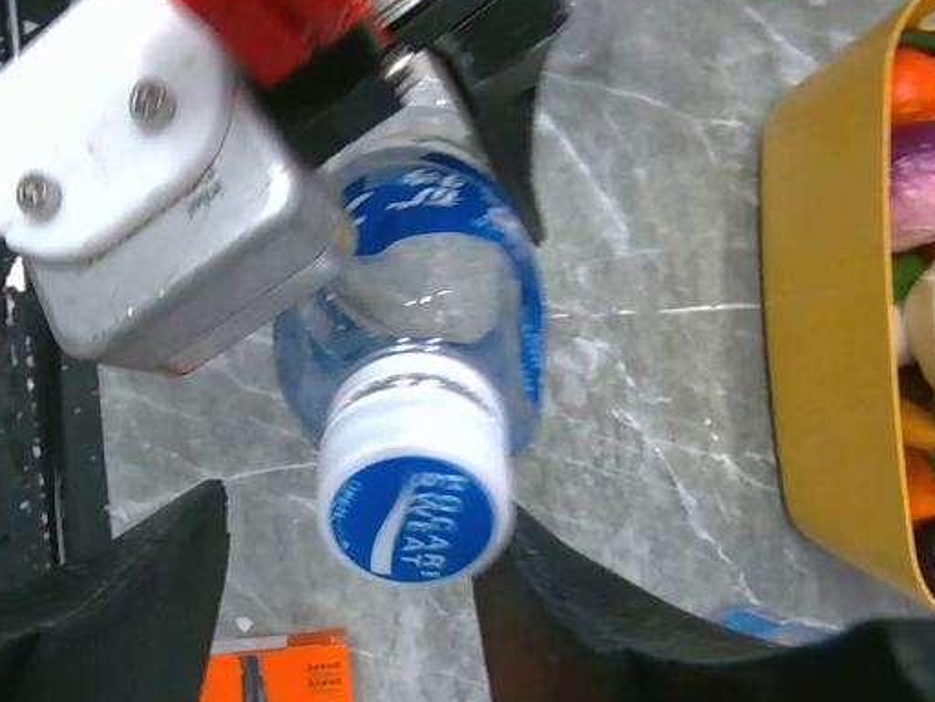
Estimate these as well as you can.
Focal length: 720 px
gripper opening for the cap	2.8 cm
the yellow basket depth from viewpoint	35.1 cm
